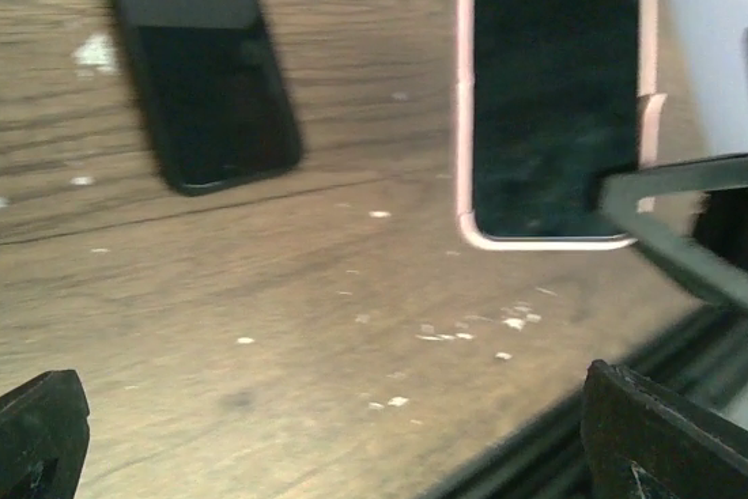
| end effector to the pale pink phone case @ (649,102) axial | 13 cm. |
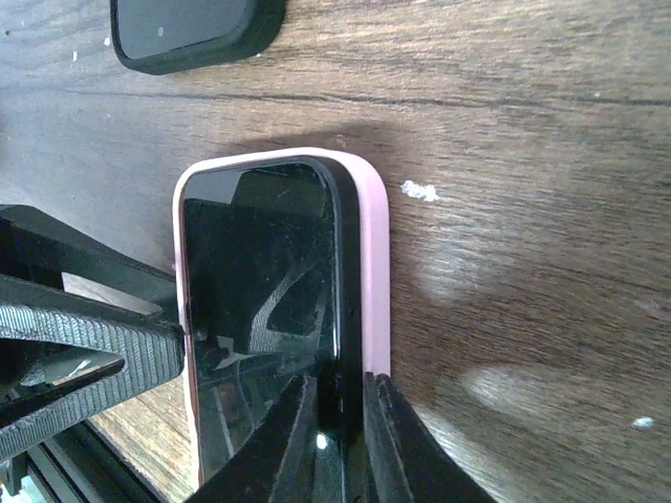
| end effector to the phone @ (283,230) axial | 2 cm. |
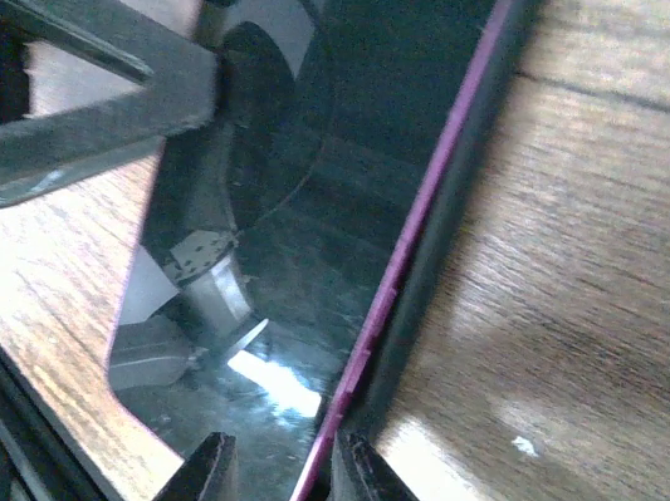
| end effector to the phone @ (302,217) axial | 4 cm. |
